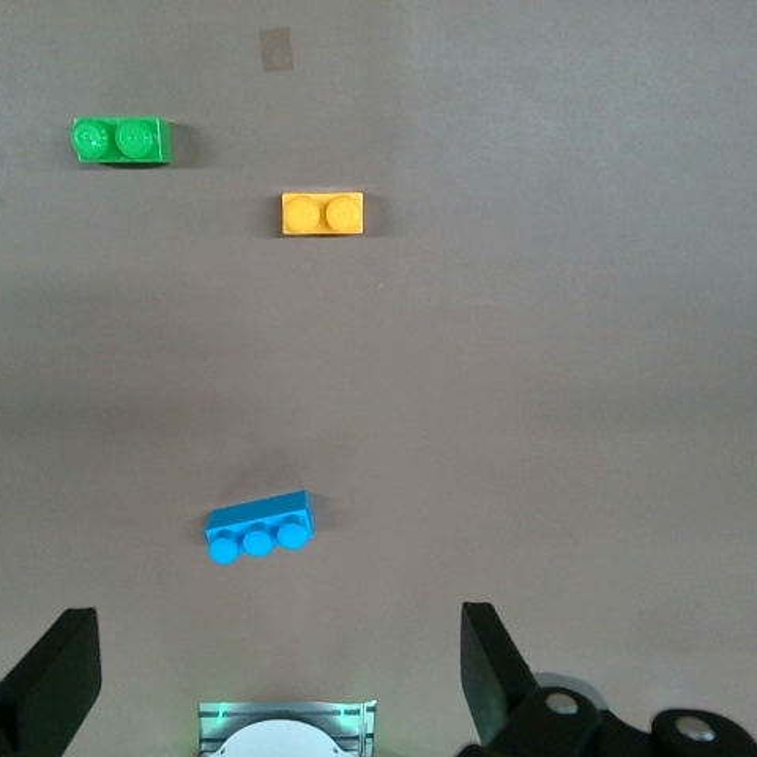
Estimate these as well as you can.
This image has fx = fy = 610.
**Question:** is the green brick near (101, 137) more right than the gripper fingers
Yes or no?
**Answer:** no

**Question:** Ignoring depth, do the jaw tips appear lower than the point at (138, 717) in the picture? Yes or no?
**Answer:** no

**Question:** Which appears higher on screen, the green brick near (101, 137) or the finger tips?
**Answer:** the green brick near (101, 137)

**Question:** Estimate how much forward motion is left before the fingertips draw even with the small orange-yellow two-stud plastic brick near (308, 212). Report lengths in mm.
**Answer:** around 314 millimeters

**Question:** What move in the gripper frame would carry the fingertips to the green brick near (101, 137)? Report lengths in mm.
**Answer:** left 149 millimeters; up 216 millimeters; forward 294 millimeters

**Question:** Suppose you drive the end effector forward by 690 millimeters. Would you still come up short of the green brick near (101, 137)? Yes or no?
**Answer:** no

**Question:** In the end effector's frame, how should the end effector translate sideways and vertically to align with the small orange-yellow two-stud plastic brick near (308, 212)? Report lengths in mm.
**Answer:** left 1 millimeter, up 167 millimeters

